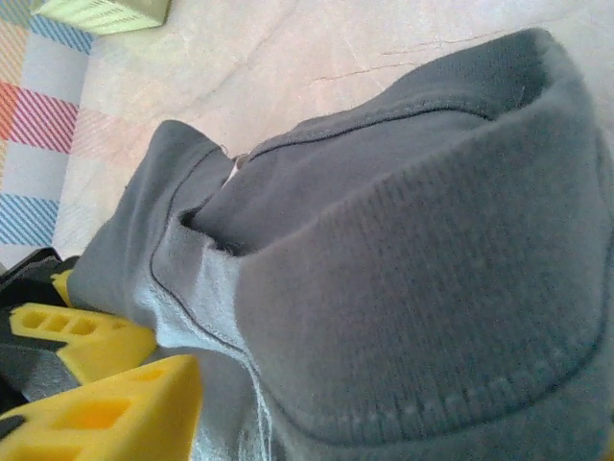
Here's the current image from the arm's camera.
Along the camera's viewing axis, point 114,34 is 51 cm out.
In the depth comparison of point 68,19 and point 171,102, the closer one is point 171,102.
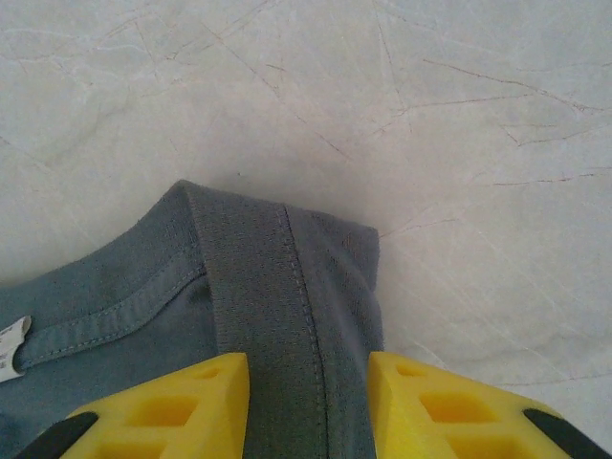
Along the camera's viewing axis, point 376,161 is 13 cm out.
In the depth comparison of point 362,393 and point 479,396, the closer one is point 479,396.
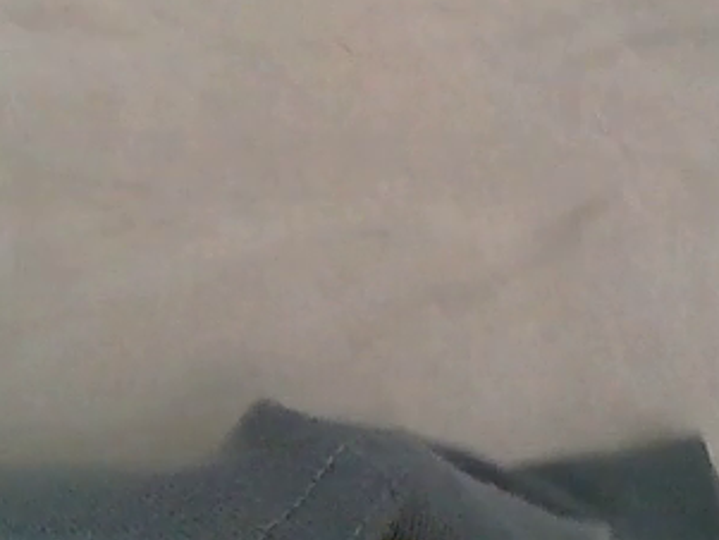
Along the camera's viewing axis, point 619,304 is 30 cm out.
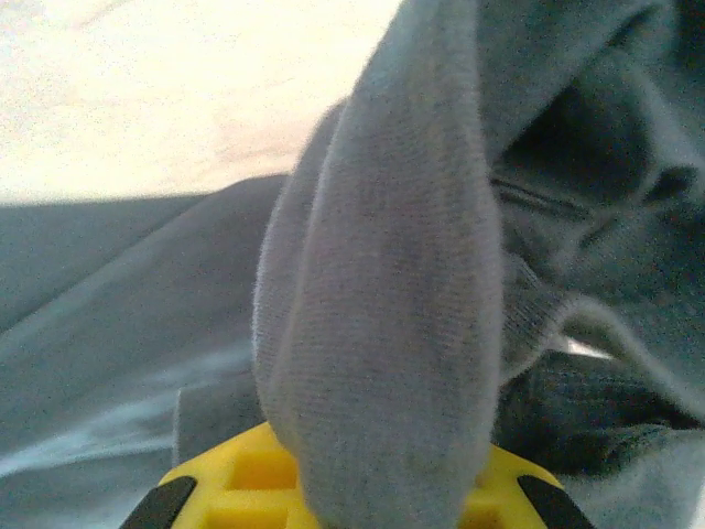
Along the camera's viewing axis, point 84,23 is 25 cm out.
